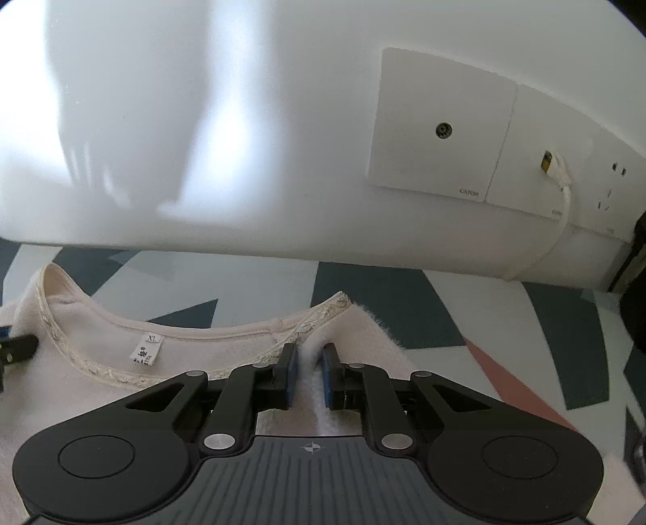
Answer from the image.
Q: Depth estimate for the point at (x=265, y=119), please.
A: The distance from the camera to the point at (x=265, y=119) comes out to 6.2 in.
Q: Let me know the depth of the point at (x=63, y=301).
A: The estimated depth of the point at (x=63, y=301) from the camera is 6.3 in.
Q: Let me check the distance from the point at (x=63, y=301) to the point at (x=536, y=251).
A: As the crow flies, the point at (x=63, y=301) to the point at (x=536, y=251) is 14.5 in.
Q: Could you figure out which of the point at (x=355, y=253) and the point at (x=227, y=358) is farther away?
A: Given the point at (x=355, y=253) and the point at (x=227, y=358), the farther one from the lens is the point at (x=355, y=253).
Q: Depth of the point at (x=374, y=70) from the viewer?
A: The range from the camera to the point at (x=374, y=70) is 5.1 in.
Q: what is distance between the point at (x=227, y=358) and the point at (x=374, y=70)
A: Between the point at (x=227, y=358) and the point at (x=374, y=70), the distance is 6.7 in.
